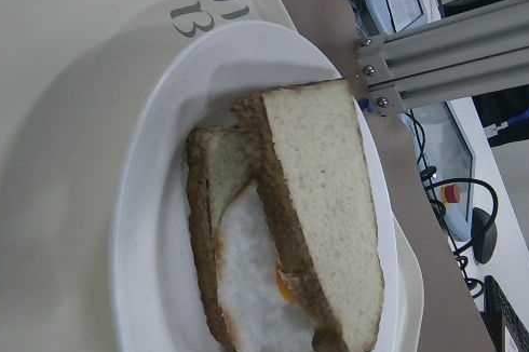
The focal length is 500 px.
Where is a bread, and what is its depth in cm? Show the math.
Pixel: (301, 132)
Edges: (287, 87), (369, 351)
Span in the image = √((369 - 287)² + (351 - 87)²) = 276 px
True span ≈ 13.1 cm
Distance from the camera = focal length · true span / span in the image = 500 · 13.1 / 276 = 23.7 cm
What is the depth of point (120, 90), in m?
0.22
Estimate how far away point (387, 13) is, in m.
0.76
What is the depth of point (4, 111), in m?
0.17
